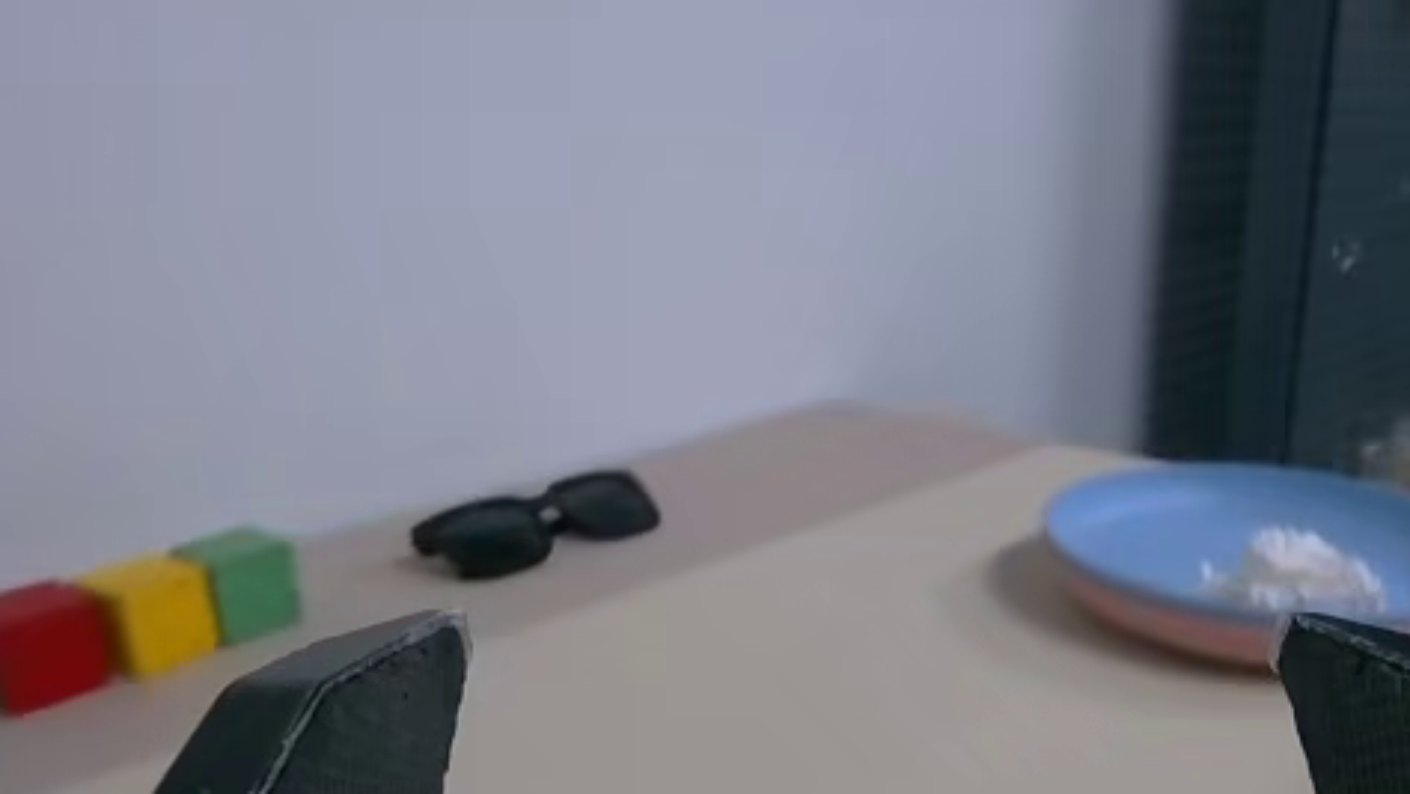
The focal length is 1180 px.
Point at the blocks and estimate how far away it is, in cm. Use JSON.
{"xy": [132, 614], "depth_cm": 48.7}
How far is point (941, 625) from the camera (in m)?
0.51
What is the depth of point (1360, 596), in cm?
49.3
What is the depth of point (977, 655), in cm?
48.2
